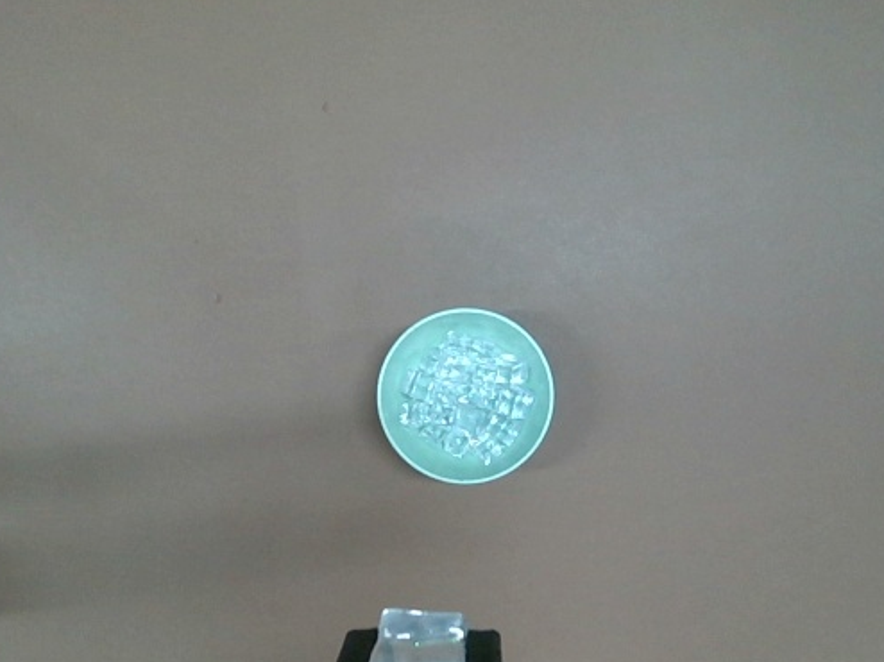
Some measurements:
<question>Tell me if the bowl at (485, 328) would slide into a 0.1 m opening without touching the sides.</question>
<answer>No</answer>
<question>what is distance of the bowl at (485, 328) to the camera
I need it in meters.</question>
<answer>Roughly 0.543 m</answer>
